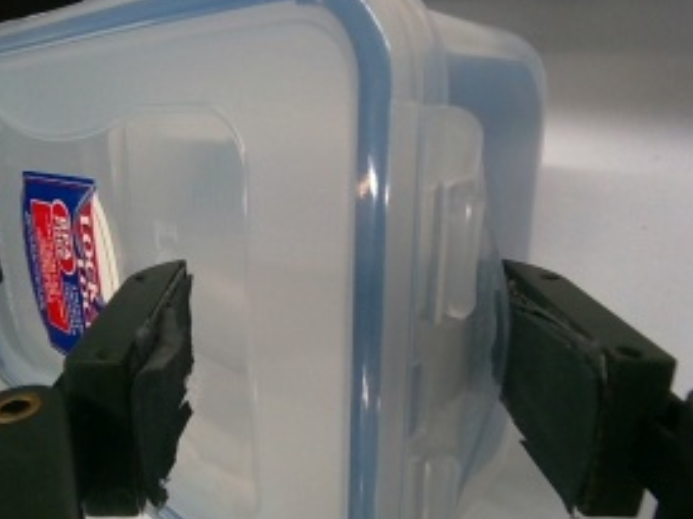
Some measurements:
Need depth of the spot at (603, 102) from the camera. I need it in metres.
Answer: That's 0.154 m.
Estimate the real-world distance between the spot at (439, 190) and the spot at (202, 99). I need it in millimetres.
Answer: 46 mm
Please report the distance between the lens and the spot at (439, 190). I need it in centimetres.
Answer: Its depth is about 7.0 cm.
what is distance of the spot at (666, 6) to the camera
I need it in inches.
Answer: 5.9 in.
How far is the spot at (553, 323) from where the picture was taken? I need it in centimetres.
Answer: About 8.5 cm from the camera.
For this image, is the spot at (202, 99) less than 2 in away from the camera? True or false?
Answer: False.
